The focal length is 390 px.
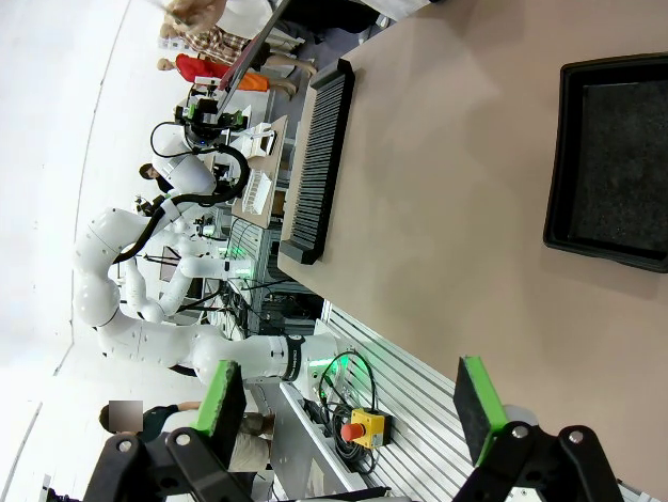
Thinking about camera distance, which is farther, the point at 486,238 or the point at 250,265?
the point at 250,265

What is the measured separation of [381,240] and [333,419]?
1.897 feet

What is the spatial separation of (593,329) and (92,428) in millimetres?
4093

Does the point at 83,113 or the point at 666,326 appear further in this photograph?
the point at 83,113

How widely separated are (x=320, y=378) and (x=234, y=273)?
46.31 inches

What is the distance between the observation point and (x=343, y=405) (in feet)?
3.097

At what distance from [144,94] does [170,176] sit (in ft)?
14.748

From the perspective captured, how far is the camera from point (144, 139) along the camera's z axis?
450.4 centimetres

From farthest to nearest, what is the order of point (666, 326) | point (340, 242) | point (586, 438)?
point (340, 242) > point (666, 326) > point (586, 438)

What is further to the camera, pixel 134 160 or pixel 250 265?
pixel 134 160

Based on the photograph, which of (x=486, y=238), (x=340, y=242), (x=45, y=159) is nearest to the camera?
(x=486, y=238)

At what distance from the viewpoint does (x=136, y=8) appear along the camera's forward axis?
391.3 centimetres

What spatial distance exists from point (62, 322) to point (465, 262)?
18.578ft

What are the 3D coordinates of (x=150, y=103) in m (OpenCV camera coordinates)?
(-2.411, -1.954, 4.408)

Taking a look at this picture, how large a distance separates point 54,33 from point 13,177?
197.0cm

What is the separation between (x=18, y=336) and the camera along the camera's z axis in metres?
3.994

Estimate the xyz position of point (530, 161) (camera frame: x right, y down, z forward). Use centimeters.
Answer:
(22.0, -10.0, 38.3)

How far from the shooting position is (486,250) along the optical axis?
17.15 inches

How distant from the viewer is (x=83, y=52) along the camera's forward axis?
3765 millimetres

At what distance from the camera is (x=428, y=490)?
0.651 m

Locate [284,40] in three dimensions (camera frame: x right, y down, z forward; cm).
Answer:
(-58.3, -247.0, 400.8)

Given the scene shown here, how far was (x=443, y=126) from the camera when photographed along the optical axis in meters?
0.532

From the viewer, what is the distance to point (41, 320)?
4.187 meters
